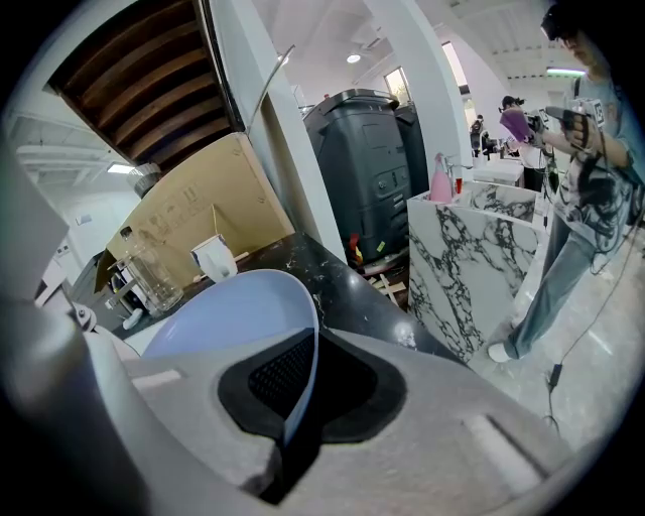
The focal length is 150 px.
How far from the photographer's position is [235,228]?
0.355m

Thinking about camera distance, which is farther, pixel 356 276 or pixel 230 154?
pixel 230 154

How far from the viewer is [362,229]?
803 millimetres

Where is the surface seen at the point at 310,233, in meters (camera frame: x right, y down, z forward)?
(-0.046, -0.121, 0.798)

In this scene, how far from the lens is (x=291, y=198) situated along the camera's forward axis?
0.817 m

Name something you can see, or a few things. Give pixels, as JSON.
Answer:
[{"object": "marble cabinet", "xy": [474, 262]}]

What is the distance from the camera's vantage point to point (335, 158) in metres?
0.686

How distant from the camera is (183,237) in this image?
305mm

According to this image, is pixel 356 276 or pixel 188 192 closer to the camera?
pixel 356 276

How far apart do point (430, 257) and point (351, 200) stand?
1.533 feet

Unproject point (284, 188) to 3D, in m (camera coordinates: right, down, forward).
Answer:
(-0.213, -0.411, 0.878)

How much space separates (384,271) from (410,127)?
40.31 inches

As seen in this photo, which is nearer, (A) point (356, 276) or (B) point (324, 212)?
(A) point (356, 276)

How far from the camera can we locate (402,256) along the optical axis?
0.849 metres

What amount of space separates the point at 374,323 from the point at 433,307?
2.273 feet

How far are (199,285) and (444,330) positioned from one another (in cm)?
96.4

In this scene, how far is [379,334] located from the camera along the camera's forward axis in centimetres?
11.8

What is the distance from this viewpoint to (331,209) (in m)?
0.650
